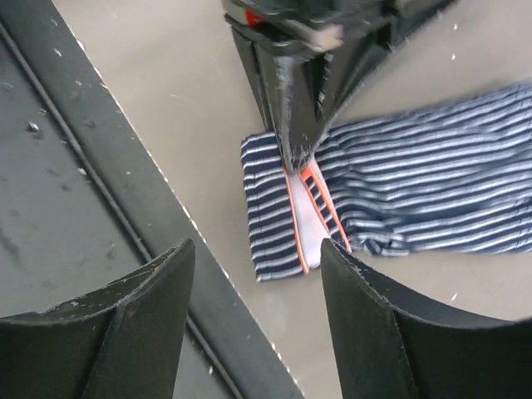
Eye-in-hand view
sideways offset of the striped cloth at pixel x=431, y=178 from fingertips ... 0.11 meters to the right
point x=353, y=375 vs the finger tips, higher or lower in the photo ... lower
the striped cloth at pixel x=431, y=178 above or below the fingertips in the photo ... above
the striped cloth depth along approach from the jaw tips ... 0.07 meters
